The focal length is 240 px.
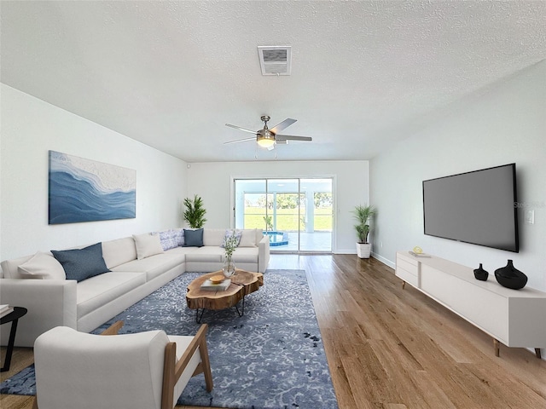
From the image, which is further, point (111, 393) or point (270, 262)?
point (270, 262)

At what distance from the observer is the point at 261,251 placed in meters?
4.58

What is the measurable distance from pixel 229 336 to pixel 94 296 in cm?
144

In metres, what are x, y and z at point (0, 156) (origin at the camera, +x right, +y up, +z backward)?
(-2.84, 0.50, -2.50)

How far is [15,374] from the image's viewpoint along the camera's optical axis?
6.12 ft

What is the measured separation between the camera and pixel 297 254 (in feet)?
22.1

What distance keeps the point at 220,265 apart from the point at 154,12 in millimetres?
3783

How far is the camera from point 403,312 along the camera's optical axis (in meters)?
3.03

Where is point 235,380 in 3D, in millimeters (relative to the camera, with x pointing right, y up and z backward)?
(-282, -1337, -1818)

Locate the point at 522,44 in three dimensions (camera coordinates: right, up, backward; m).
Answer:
(1.97, 1.26, -1.89)

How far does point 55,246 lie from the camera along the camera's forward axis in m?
3.13

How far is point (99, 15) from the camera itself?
5.33 ft

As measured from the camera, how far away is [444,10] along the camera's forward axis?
5.16 ft

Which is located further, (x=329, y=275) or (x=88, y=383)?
(x=329, y=275)

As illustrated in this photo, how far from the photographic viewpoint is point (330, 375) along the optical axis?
1882 millimetres

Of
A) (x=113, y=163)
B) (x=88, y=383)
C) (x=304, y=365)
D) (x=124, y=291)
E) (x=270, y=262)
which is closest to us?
(x=88, y=383)

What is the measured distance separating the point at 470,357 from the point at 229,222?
5.89m

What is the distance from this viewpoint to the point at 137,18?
5.40ft

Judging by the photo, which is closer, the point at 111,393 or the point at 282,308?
the point at 111,393

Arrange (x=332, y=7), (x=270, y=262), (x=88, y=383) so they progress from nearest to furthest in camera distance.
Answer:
(x=88, y=383) < (x=332, y=7) < (x=270, y=262)

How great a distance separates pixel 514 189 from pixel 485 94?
1.17m

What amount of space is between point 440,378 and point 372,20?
2699 mm

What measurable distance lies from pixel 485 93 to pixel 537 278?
1.99 metres
